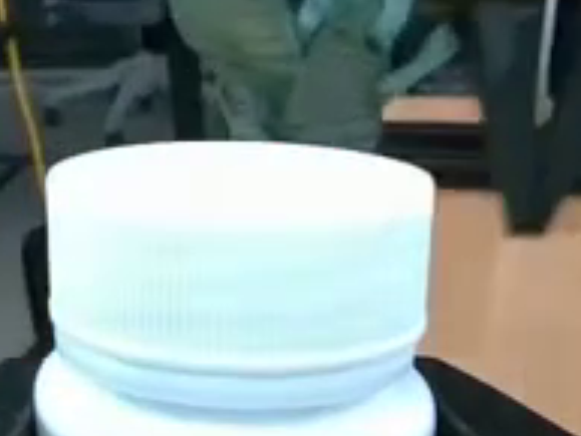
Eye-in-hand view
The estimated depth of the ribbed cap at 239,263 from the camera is 0.084 meters.
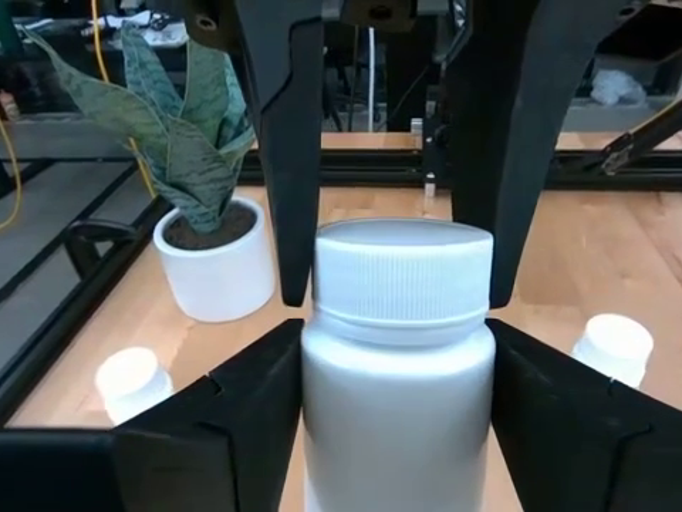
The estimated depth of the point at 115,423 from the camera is 0.270 meters.
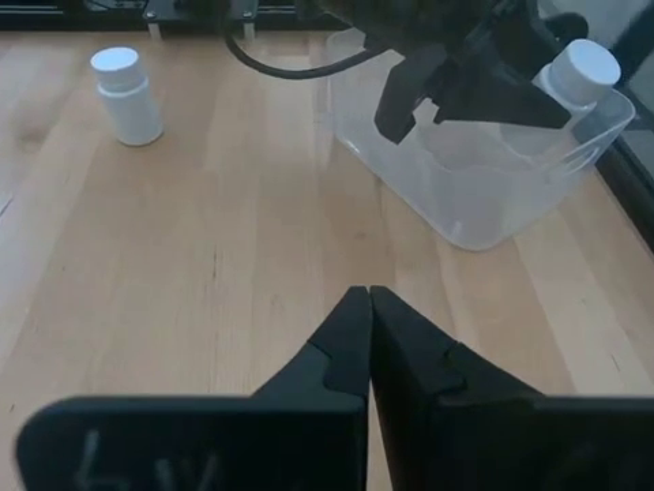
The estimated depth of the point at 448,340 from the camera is 0.079 meters.
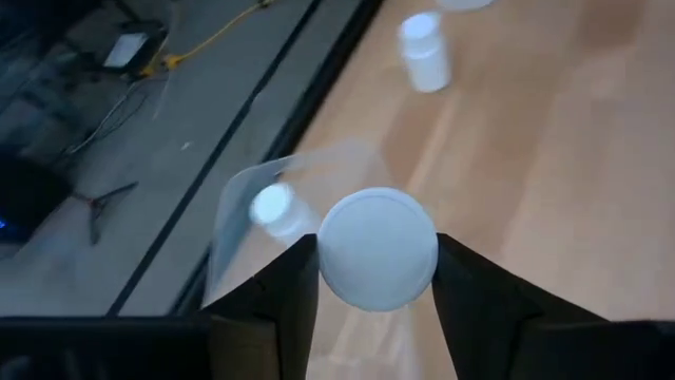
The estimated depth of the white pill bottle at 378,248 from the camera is 0.096 meters.
